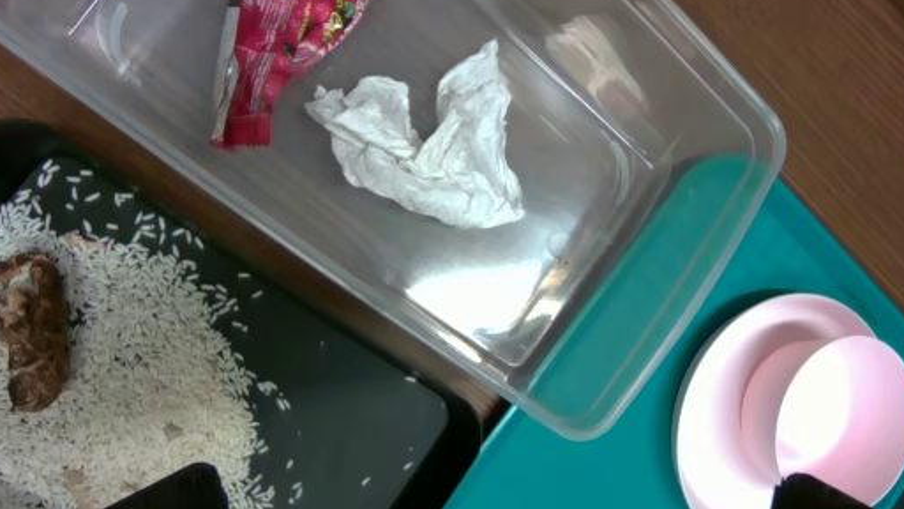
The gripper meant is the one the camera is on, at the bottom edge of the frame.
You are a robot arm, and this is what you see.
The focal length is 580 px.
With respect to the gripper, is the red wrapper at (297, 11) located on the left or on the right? Horizontally, the red wrapper at (297, 11) is offset from the gripper to the left.
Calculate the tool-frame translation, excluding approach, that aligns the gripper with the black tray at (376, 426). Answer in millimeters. The sideways and vertical offset from the gripper's axis to the black tray at (376, 426) is 72 millimeters to the left and 142 millimeters down.
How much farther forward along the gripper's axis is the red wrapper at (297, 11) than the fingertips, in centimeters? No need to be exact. The gripper's remaining advance to be level with the red wrapper at (297, 11) is 24 centimeters.
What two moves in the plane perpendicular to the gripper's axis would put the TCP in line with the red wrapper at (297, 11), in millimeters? To center the red wrapper at (297, 11) on the tool axis, the gripper moves 100 millimeters to the left and 73 millimeters up.
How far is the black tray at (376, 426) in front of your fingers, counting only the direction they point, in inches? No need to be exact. Moving straight along its axis, the tool tip reaches the level of the black tray at (376, 426) after 8 inches.
